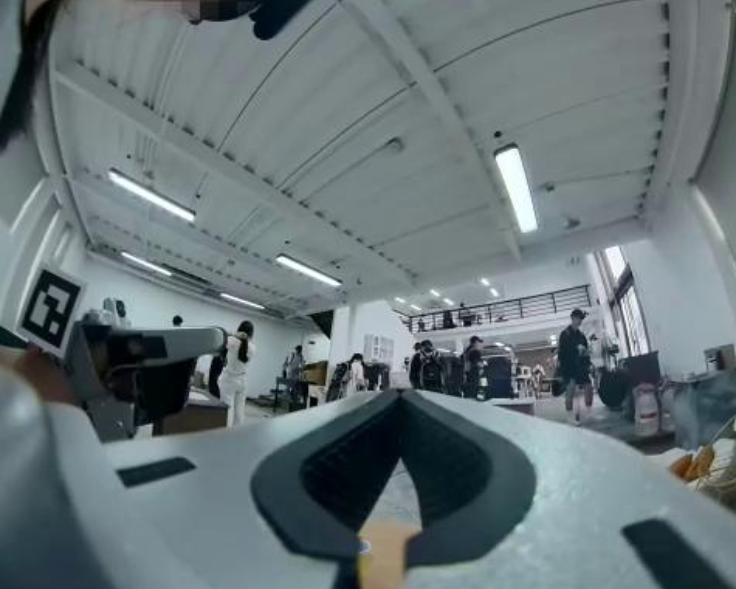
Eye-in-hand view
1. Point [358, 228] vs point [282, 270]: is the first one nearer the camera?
Yes.
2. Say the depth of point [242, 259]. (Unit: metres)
3.96
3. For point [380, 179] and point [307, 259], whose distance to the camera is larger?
point [307, 259]
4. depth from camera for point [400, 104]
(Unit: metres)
1.38
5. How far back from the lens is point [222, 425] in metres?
1.55
